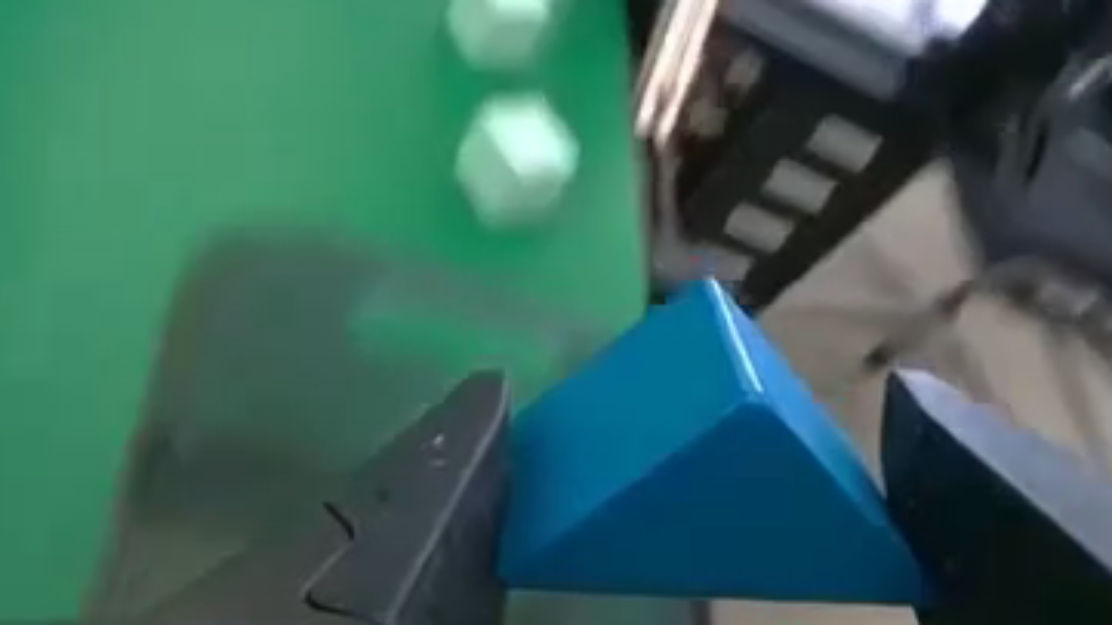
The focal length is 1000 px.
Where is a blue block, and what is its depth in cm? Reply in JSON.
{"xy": [691, 478], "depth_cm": 8.6}
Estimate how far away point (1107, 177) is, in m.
1.447
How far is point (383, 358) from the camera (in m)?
0.254
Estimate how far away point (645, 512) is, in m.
0.088
